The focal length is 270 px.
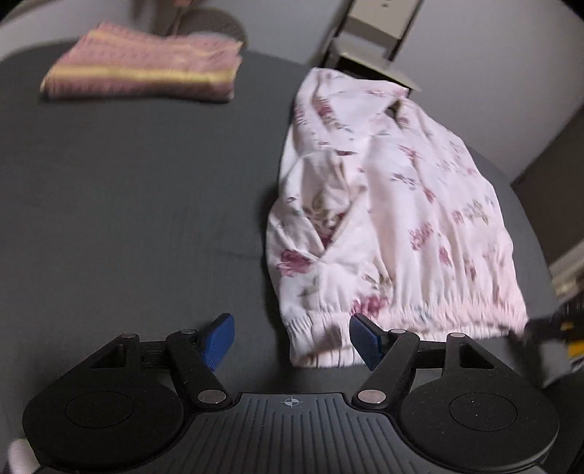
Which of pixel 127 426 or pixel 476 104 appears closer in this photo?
pixel 127 426

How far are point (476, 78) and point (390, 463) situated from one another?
7.091 feet

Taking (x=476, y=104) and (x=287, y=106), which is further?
(x=476, y=104)

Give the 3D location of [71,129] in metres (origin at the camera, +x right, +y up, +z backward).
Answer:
(-0.264, 0.146, -0.222)

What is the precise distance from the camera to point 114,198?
0.205 metres

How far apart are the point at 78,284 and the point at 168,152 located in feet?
0.522

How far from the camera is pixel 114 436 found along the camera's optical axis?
1.60 inches

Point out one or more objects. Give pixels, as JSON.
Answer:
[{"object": "pale pink floral garment", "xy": [394, 219]}]

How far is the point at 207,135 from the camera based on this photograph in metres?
0.281

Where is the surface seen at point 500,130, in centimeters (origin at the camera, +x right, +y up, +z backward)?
(166.8, 98.9, -159.9)

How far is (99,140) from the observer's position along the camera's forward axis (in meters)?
0.229

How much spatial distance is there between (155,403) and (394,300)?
0.615 ft

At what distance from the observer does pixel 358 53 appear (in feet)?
3.446

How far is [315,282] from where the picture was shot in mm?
183

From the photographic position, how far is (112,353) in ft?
0.253

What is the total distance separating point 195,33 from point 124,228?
143.5cm

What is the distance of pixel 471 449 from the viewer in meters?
0.037

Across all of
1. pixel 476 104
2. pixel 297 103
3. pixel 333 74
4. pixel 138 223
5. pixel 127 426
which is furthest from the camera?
pixel 476 104
